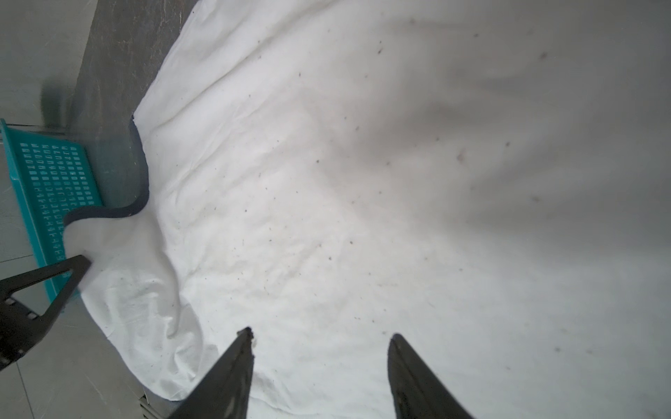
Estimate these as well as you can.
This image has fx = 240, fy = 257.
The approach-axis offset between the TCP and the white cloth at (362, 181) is 3.3in.
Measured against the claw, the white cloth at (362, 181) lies right.
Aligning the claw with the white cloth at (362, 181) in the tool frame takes 0.9in to the right and 1.3in up.
